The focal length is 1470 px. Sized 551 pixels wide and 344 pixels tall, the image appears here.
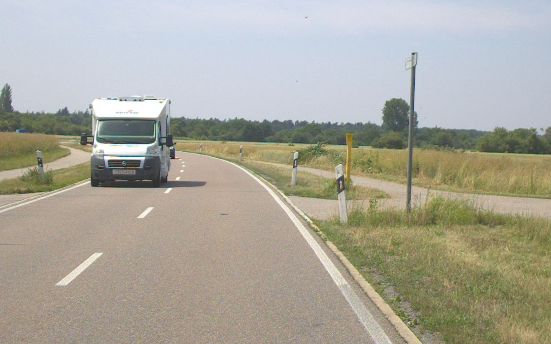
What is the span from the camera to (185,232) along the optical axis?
22799 millimetres

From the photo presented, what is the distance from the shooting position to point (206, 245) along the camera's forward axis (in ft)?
65.2

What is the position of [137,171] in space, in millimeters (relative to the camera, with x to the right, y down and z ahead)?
(-4090, -9, 43645)

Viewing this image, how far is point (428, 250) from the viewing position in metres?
19.6

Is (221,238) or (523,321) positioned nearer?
(523,321)

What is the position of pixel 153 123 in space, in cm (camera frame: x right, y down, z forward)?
(-393, -156, 4730)

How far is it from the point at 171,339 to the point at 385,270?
6323mm

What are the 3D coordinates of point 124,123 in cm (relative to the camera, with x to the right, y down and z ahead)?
(-503, -162, 4906)

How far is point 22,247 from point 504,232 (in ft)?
26.6

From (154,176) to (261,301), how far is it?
30.8 m

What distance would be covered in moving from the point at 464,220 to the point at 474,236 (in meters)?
3.08

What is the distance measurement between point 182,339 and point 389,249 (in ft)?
28.5

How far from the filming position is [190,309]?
12739mm

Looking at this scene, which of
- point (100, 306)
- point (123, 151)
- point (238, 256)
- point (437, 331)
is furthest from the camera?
point (123, 151)

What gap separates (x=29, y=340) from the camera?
10.9 m

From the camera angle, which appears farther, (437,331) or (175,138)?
(175,138)

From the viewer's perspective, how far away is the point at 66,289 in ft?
47.2

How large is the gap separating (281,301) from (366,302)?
0.77 metres

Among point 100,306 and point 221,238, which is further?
point 221,238

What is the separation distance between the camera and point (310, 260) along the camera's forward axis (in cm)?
1774

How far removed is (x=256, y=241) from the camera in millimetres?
20940

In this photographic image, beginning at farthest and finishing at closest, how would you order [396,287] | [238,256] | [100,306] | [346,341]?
[238,256] > [396,287] > [100,306] > [346,341]

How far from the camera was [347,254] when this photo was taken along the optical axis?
19258 mm
